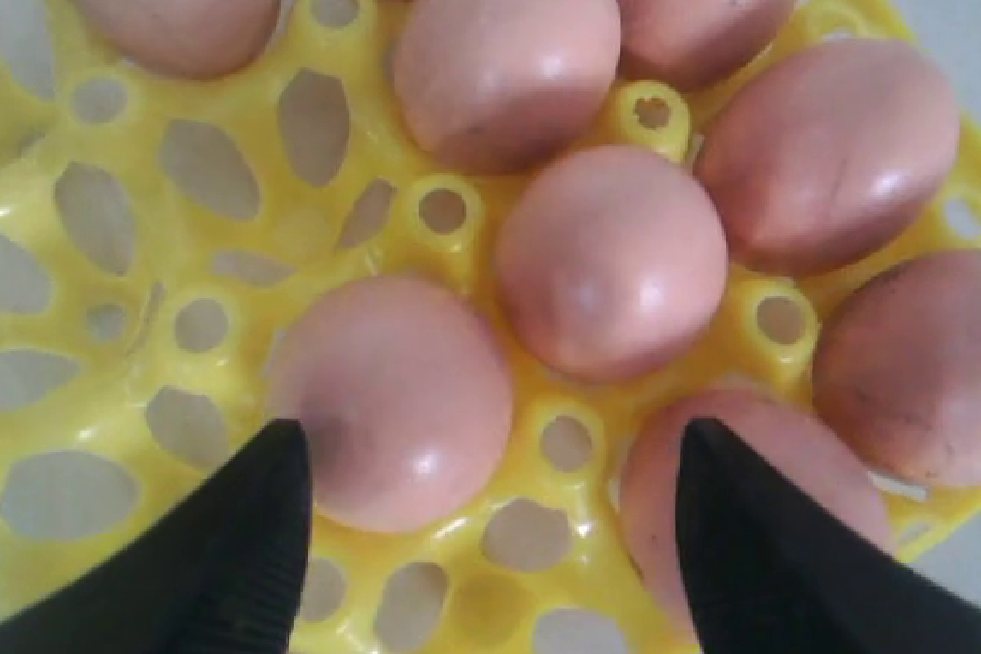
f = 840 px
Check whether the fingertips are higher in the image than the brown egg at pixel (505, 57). no
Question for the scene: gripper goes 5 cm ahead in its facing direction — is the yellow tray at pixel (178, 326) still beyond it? no
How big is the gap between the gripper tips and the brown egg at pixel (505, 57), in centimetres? 7.2
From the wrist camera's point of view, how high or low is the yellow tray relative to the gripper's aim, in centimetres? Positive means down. -0.8
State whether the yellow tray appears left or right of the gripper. left
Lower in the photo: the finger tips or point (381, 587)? point (381, 587)
